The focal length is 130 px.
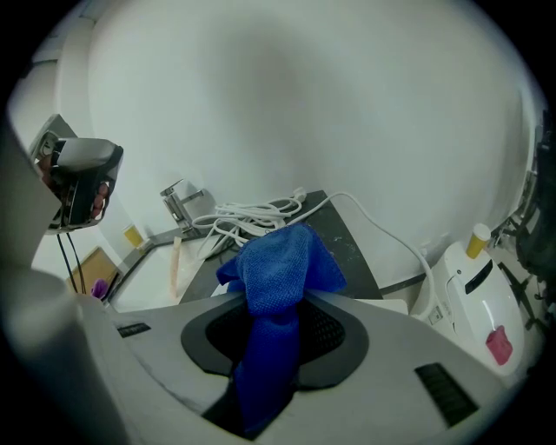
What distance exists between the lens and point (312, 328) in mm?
72

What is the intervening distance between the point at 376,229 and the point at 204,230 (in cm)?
66.9

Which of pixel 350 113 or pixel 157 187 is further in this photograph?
pixel 157 187

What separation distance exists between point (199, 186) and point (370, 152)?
24.77 inches

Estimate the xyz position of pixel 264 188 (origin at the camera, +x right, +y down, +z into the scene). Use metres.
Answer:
(-0.046, -0.122, 0.445)

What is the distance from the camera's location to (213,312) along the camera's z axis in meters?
0.060

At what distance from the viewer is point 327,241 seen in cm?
22.0

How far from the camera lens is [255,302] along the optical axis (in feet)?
0.252

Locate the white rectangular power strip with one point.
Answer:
(395, 307)

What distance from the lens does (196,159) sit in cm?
41.3

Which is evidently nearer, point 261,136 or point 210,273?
point 210,273

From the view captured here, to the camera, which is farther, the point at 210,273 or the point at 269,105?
the point at 269,105

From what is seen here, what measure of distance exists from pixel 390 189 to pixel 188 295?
0.666 m

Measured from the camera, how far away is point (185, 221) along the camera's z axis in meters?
0.472

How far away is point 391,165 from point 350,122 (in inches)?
8.27

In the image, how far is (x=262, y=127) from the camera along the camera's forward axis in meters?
0.354

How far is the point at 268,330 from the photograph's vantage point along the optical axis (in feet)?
0.237

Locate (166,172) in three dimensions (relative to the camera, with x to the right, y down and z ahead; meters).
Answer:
(-0.473, -0.217, 0.442)
